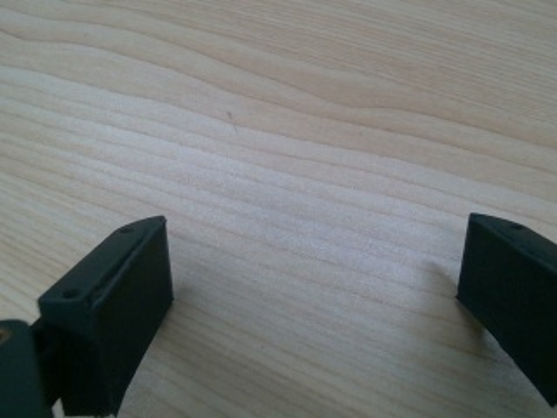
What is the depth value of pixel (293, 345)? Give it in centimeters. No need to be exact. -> Roughly 12 cm from the viewpoint.
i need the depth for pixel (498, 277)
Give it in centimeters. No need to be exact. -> 8 cm, roughly.
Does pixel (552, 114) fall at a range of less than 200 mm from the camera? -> Yes.
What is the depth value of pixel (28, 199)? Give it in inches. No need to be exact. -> I'd estimate 6 in.
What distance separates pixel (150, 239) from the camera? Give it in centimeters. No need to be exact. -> That's 8 cm.
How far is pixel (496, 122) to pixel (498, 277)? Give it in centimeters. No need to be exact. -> Looks like 9 cm.
